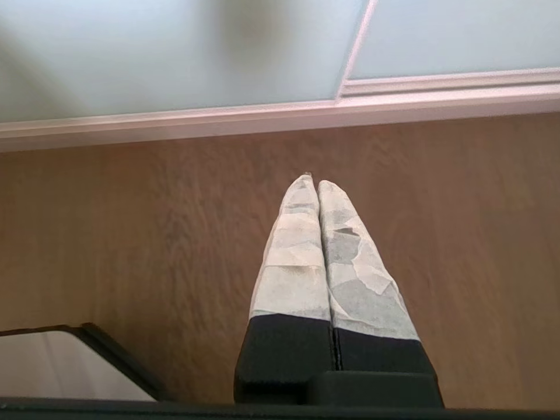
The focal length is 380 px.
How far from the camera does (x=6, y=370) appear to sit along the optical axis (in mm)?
421

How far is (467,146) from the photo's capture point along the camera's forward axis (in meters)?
0.816

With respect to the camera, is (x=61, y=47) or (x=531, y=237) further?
(x=531, y=237)

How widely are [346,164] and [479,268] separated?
34.0cm

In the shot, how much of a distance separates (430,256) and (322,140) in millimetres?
321

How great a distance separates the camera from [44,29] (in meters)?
0.481

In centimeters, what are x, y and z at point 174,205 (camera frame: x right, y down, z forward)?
(-20.8, -0.8, 73.8)

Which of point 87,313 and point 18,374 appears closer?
point 18,374

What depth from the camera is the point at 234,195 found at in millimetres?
752

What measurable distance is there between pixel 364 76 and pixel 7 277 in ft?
2.435

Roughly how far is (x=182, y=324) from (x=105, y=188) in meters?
0.307

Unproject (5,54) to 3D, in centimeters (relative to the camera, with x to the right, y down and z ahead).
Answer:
(-38.0, -21.5, 51.3)

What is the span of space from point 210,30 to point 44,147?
0.454m

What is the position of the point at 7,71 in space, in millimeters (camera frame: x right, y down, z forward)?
(-401, -204, 546)

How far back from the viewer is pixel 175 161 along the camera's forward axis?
2.503 ft

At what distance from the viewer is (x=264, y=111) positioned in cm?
73.0

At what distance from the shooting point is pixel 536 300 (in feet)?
2.454

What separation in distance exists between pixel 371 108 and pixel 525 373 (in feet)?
1.941

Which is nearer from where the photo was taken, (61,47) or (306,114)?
(61,47)

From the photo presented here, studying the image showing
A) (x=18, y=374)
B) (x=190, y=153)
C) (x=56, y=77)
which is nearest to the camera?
(x=18, y=374)

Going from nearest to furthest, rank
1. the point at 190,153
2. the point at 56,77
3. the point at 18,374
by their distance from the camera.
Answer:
the point at 18,374 < the point at 56,77 < the point at 190,153

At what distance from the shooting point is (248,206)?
0.748 m

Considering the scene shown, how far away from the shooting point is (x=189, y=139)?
2.548ft
